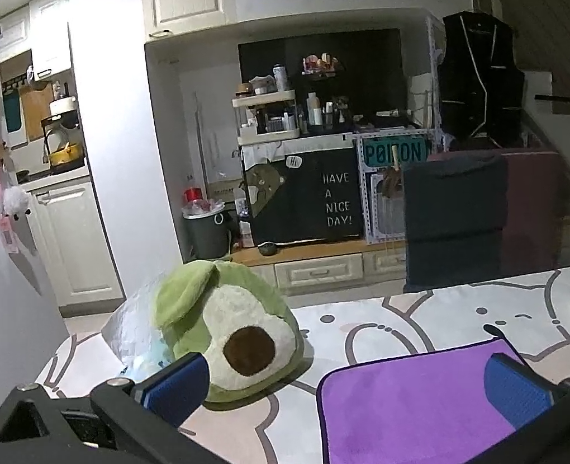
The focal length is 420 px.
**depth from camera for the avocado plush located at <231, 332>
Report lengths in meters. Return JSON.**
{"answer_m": 0.521}

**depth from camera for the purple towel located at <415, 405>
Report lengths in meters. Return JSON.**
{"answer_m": 0.460}

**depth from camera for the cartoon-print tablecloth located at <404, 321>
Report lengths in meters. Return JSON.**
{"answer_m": 0.645}

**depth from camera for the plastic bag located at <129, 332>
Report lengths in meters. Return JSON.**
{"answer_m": 0.508}

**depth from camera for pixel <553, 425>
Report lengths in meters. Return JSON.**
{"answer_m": 0.064}

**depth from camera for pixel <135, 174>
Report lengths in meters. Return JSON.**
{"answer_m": 2.143}

